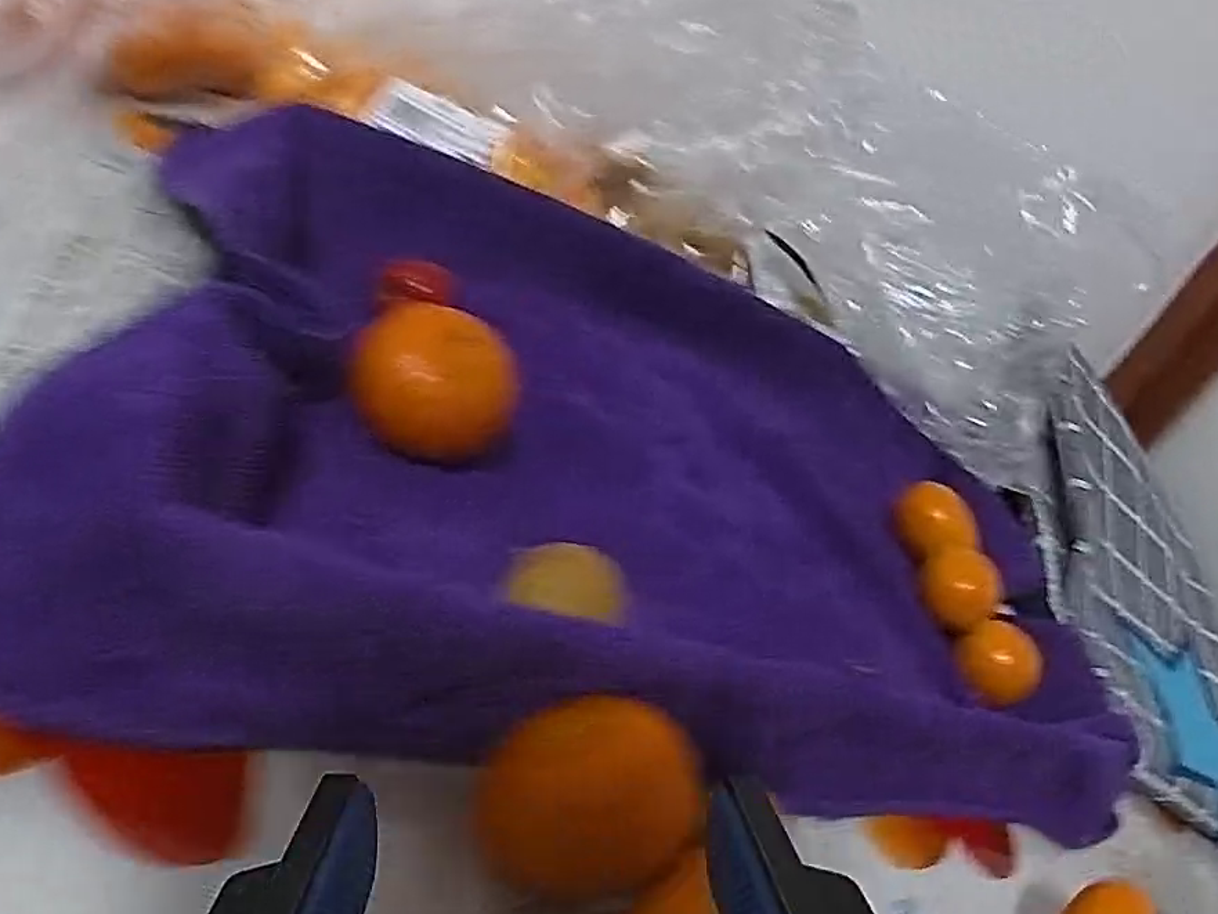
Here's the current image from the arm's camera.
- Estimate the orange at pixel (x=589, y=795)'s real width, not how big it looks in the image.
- 4.2 cm
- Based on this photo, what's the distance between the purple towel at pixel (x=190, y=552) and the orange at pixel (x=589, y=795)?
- 7.6 cm
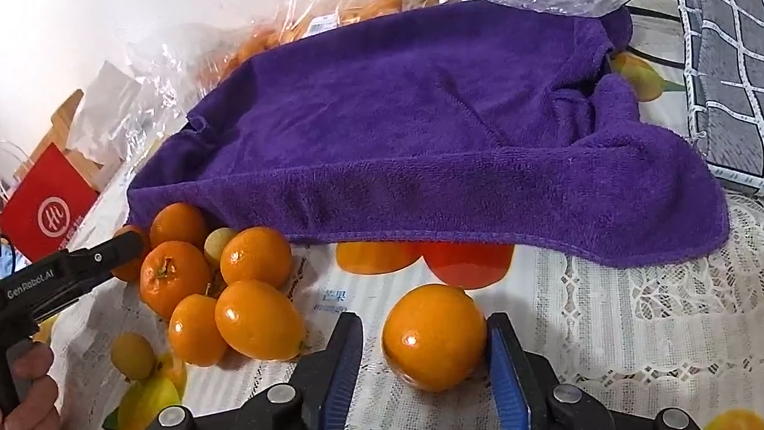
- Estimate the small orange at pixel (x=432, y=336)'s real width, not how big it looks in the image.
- 3.0 cm
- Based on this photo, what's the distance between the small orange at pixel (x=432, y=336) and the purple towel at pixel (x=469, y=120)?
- 13.2 cm
